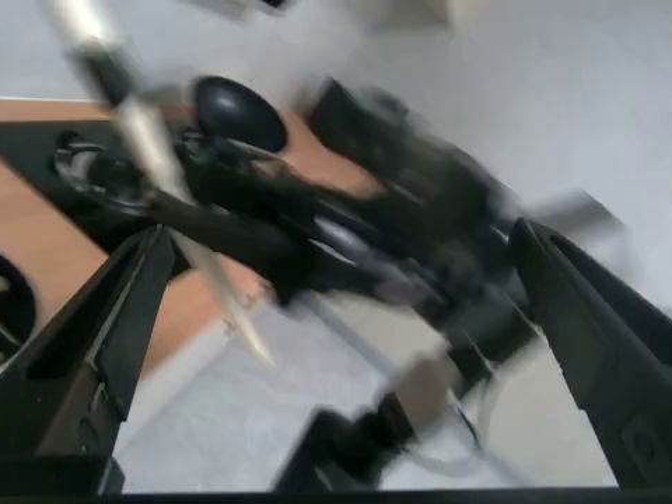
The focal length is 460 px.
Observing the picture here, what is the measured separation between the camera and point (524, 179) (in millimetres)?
1939

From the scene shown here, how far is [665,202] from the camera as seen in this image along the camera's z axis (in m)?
1.807

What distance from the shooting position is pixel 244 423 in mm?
1607

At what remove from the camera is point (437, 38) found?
1881 mm

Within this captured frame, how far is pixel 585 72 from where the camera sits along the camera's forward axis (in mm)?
1777

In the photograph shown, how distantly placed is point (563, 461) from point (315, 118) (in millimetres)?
1786

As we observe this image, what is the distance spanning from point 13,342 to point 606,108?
2041 millimetres

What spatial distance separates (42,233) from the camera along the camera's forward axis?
653mm

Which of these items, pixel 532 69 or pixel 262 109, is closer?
pixel 262 109

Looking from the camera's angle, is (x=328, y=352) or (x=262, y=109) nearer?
(x=262, y=109)

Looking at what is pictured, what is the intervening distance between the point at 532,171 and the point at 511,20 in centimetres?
59.0

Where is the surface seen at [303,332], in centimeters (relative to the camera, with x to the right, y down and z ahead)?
(-15.4, 36.1, 204.7)

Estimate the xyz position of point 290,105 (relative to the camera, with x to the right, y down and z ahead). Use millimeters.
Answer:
(-193, -603, 1875)

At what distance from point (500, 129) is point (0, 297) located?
75.54 inches

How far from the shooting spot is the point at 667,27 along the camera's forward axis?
65.97 inches

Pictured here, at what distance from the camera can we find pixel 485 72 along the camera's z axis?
1.870 metres

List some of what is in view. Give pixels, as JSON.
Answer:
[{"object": "blurred knife", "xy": [143, 133]}]

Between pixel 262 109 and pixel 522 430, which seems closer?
pixel 262 109
